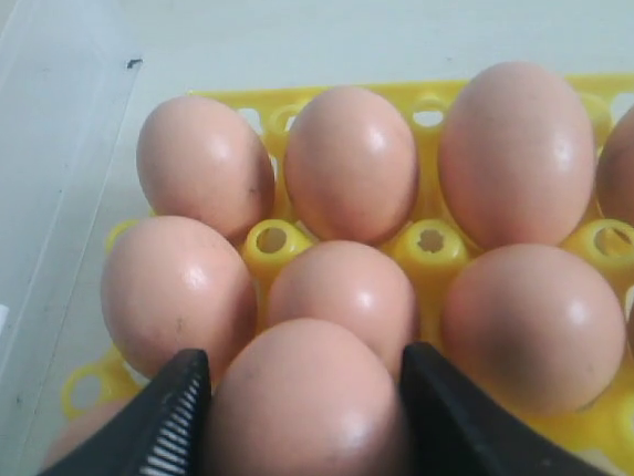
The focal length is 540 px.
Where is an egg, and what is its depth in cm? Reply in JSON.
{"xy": [304, 440], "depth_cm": 8.6}
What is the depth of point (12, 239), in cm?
20.4
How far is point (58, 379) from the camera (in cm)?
21.1
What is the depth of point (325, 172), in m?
0.155
